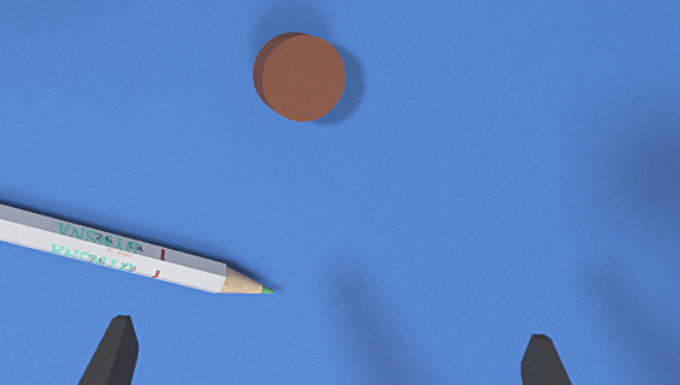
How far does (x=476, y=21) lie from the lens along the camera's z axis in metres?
0.21

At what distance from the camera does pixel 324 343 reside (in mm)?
224

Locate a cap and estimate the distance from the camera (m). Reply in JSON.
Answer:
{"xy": [299, 76], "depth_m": 0.182}

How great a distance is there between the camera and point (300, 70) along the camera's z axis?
18.1 cm

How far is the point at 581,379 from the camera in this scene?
269mm

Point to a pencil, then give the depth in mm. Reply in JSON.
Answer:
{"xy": [89, 244], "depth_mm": 178}

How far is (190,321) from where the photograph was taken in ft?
0.67

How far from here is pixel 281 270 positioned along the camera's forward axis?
211mm

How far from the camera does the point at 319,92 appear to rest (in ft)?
0.61

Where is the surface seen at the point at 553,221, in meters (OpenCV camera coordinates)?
(0.075, 0.010, 0.242)

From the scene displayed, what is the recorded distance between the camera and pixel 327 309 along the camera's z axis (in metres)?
0.22
